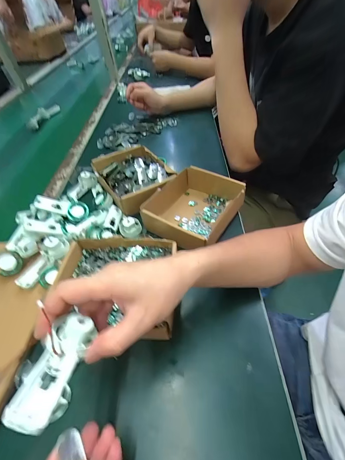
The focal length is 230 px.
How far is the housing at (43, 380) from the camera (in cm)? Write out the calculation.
Edge pixels: (87, 317), (20, 433)
Actual span: about 10.4 cm
Apparent span = sqrt((87 - 20)^2 + (433 - 317)^2) = 134 px
Depth = focal length * actual span / apparent span = 230 * 10.4 / 134 = 17.9 cm
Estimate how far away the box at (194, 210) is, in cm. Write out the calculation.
Edge pixels: (149, 197), (221, 237)
Actual span: about 16.1 cm
Apparent span = sqrt((221 - 149)^2 + (237 - 197)^2) = 82 px
Depth = focal length * actual span / apparent span = 230 * 16.1 / 82 = 45.2 cm
